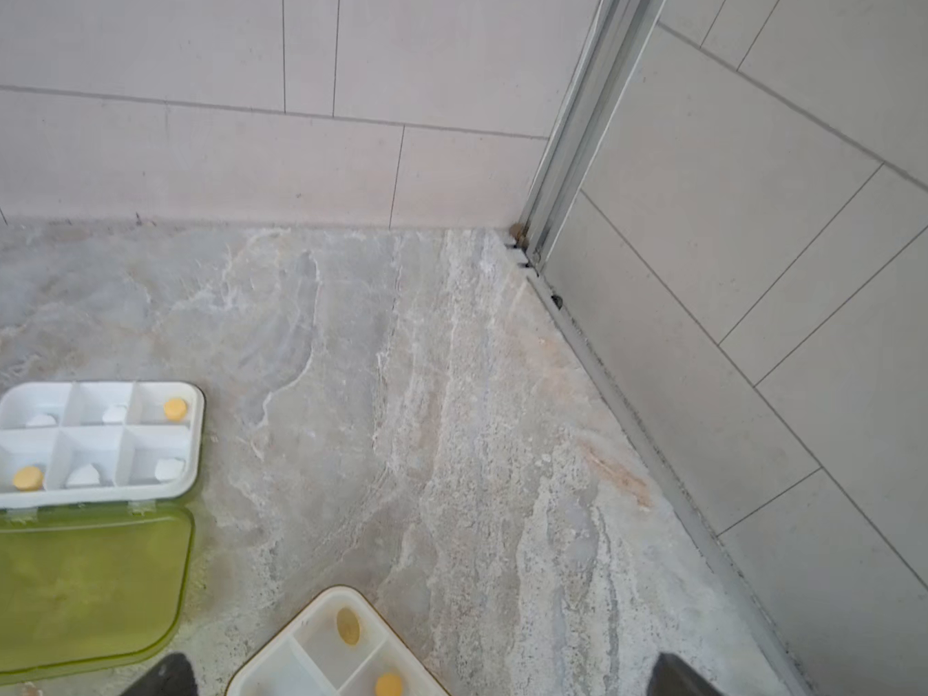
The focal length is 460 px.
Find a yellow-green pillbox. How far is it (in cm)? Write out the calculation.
Location: (87, 444)
Edge pixels: (23, 680), (47, 382)
Apparent span = √((47 - 23)² + (680 - 382)²) = 299 px
True span ≈ 13.6 cm
Distance from the camera = focal length × true span / apparent span = 460 × 13.6 / 299 = 20.9 cm
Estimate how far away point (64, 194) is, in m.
0.342
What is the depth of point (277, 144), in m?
0.372
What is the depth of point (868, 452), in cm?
24.3
